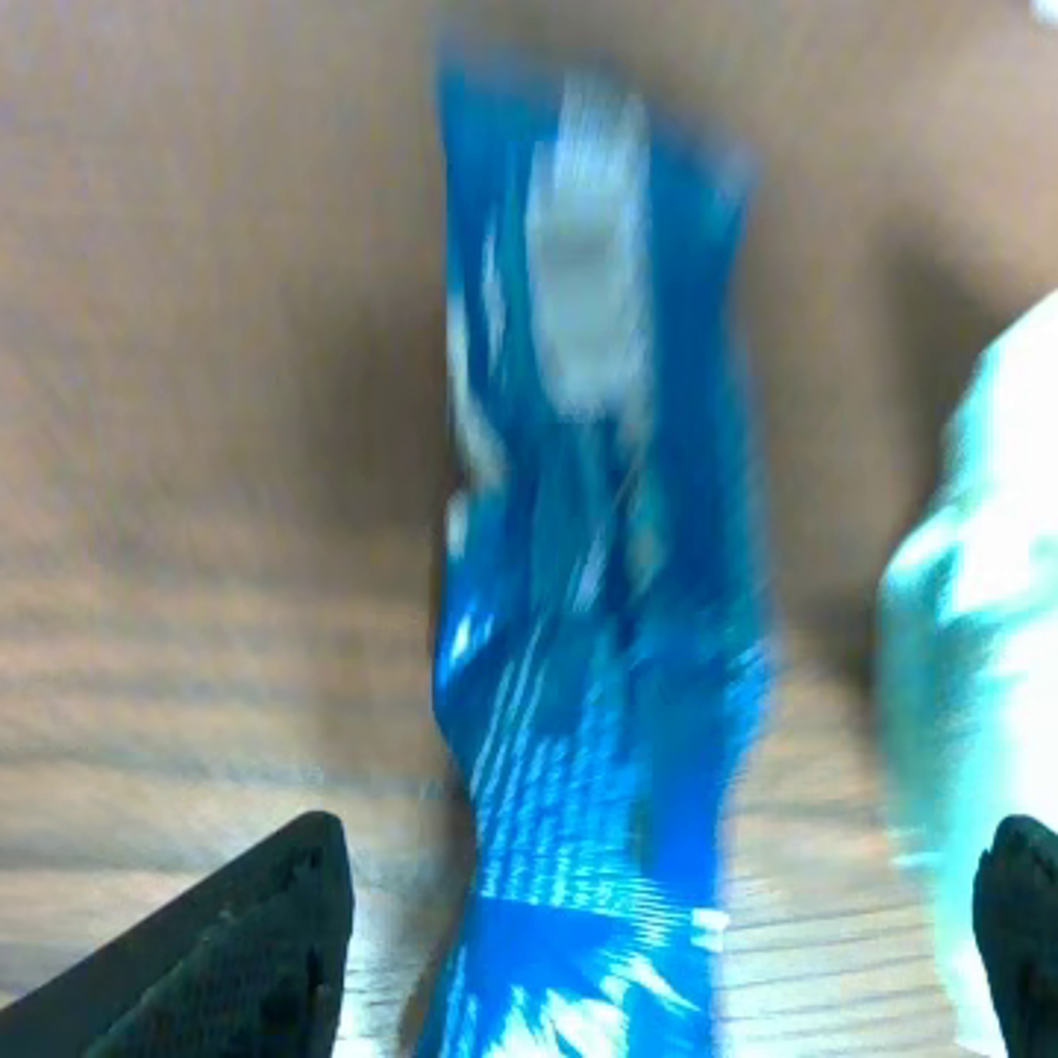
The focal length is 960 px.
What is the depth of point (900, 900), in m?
0.183
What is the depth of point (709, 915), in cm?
14.2
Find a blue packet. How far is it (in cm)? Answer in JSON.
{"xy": [603, 665], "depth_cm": 14.8}
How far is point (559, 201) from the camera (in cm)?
15.5
